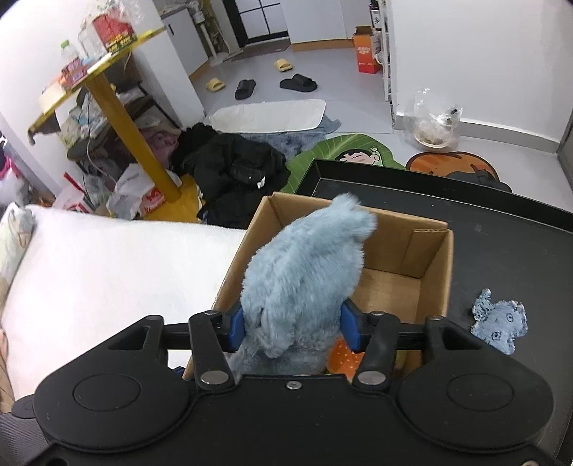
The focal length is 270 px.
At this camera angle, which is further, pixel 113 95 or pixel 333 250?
pixel 113 95

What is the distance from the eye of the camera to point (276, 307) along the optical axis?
0.114 meters

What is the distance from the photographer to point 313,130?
111.5cm

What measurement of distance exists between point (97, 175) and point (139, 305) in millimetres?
1075

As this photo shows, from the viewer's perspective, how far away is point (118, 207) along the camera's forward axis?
3.091 feet

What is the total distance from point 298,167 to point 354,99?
55.5 cm

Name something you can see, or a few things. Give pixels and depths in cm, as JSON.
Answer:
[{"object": "fluffy grey-blue plush toy", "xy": [304, 280], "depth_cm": 12.0}, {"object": "black tray", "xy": [509, 251], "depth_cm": 22.5}, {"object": "open cardboard box", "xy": [435, 283], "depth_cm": 17.3}, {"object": "small blue plush", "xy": [500, 321], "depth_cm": 18.1}]

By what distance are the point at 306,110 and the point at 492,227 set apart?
115.9cm

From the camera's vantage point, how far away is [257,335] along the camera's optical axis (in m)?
0.119

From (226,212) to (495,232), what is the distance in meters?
0.772

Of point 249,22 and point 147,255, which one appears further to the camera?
point 249,22

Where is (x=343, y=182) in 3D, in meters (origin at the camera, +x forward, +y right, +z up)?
(0.331, 0.063, 0.071)

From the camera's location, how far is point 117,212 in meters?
0.953

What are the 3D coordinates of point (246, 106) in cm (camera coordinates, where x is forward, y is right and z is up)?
(136.9, -26.8, 74.6)

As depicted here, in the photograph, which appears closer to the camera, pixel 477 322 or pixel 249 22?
pixel 477 322

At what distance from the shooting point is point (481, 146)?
0.882m

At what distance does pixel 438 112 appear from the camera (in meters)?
0.812

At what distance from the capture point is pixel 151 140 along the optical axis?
3.661 feet
